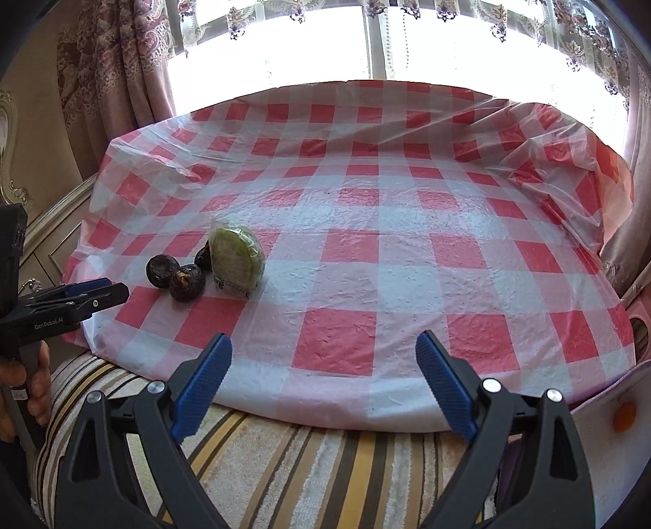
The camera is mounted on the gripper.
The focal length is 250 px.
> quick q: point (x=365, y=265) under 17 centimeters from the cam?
No.
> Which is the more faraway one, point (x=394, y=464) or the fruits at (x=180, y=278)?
I think the fruits at (x=180, y=278).
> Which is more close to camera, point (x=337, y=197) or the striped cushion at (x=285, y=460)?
The striped cushion at (x=285, y=460) is closer to the camera.
